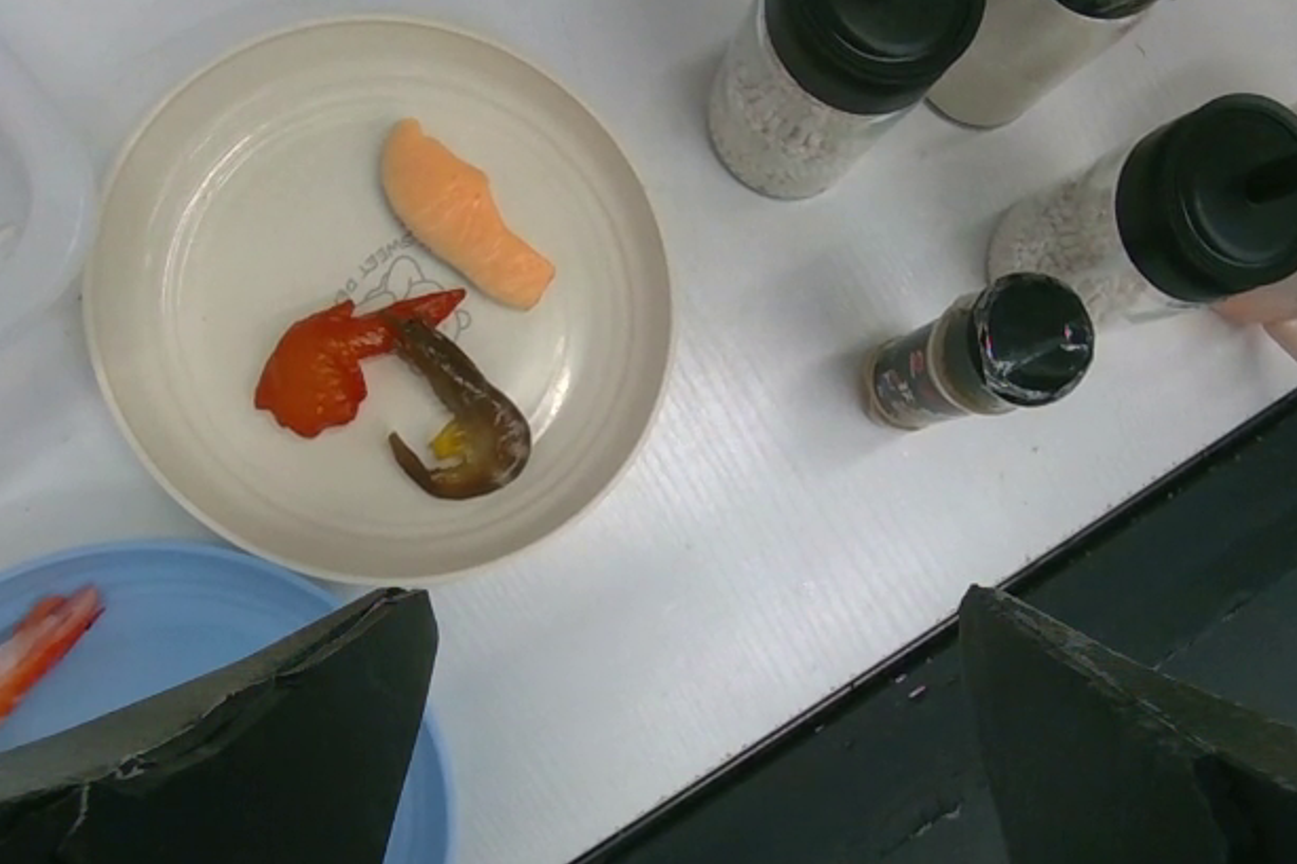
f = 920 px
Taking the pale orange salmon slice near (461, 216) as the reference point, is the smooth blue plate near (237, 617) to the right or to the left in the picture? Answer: left
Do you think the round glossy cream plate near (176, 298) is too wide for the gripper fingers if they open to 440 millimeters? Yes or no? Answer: No.
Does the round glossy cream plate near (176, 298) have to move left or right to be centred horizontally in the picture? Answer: right
